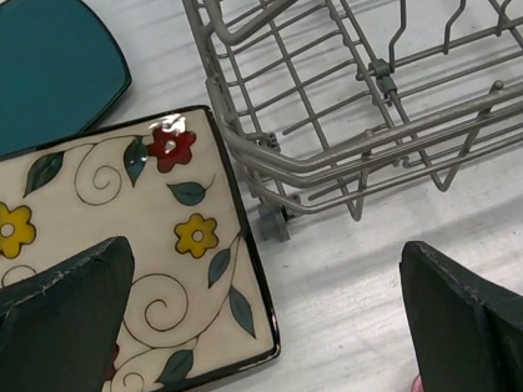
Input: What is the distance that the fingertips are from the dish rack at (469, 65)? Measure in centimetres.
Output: 32.2
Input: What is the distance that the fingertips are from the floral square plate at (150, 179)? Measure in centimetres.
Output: 25.2
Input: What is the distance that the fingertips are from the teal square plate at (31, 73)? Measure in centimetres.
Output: 37.5
